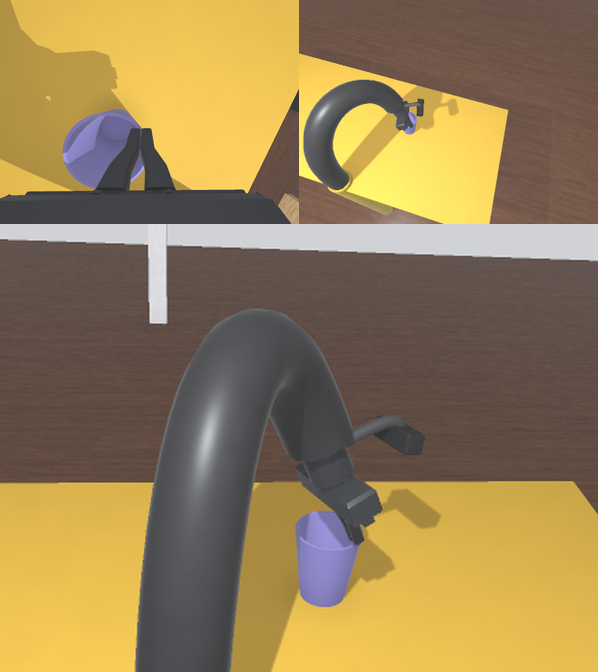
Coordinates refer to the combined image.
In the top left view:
**What's the forward offset of the cup at x=98, y=145 from the fingertips along the tool axis? [mm] Roughly is fine.**
33 mm forward.

**Homework: in the wrist camera image, how far above or below the gripper axis is the cup at x=98, y=145? [mm] Roughly is fine.**
Go 52 mm down.

**left/right distance from the fingertips to the cup at x=98, y=145
[mm] Roughly is fine.**
About 63 mm to the left, I think.

